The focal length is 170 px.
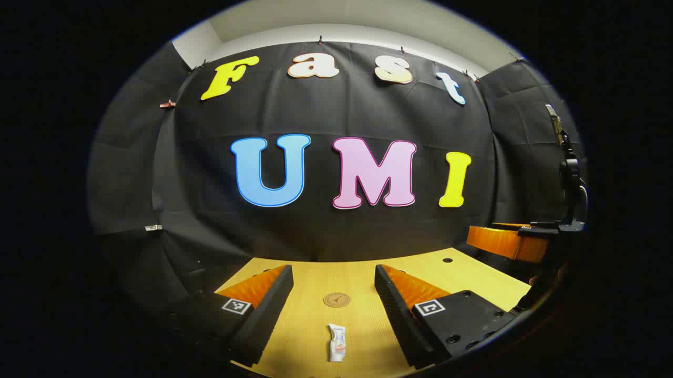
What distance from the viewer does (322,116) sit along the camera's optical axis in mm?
615

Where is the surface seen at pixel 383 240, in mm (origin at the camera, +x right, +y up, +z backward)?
(208, -238, -709)

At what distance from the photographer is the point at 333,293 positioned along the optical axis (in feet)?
1.58

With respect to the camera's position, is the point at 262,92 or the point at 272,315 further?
the point at 262,92

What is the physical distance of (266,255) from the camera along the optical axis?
2.232 feet

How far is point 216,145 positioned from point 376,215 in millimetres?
790

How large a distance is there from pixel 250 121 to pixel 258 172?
264 mm

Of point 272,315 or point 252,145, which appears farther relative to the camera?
point 252,145

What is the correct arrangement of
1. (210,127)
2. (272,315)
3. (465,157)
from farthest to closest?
1. (465,157)
2. (210,127)
3. (272,315)

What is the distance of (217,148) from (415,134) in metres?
0.87

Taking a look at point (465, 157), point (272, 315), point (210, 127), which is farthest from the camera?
point (465, 157)

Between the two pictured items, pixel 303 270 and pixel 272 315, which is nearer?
pixel 272 315

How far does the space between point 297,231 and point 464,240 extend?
2.922 feet

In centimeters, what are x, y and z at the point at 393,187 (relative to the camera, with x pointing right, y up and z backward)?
(23.3, 2.9, -66.8)

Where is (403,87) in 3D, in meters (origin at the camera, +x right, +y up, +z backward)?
(0.314, 0.573, -0.600)

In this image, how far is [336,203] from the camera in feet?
2.17

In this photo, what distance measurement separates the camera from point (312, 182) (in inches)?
25.53

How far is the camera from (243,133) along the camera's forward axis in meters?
0.59

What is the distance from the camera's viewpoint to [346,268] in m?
0.67

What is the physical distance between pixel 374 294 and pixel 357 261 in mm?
269

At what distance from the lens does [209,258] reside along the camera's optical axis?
591mm

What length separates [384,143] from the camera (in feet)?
2.11

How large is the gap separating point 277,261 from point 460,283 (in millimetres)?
795
